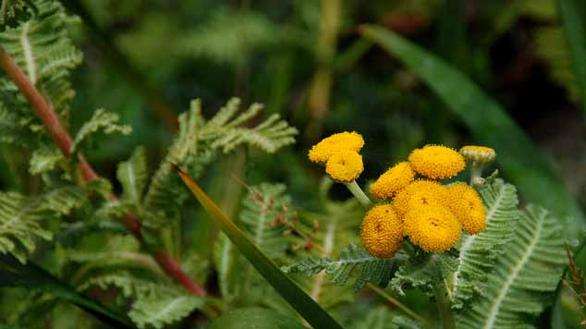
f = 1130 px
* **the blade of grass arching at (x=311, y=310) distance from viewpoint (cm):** 21.7
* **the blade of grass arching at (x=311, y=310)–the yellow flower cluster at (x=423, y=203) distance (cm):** 3.1
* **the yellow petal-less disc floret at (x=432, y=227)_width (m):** 0.010
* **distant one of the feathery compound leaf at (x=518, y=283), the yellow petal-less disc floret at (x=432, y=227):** feathery compound leaf
